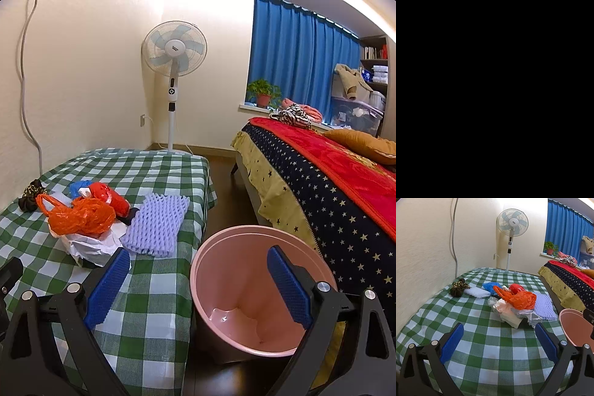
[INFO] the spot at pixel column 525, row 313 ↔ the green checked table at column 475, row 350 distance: 5.3 in.
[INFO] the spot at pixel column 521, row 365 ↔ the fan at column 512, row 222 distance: 53.5 in.
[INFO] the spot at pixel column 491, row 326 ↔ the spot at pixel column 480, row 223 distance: 28.1 in.
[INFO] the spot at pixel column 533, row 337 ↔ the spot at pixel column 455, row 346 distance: 7.4 in.
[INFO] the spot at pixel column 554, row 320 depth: 9.8 in.
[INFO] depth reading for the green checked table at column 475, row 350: 6.7 in.
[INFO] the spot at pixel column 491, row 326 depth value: 9.3 in.
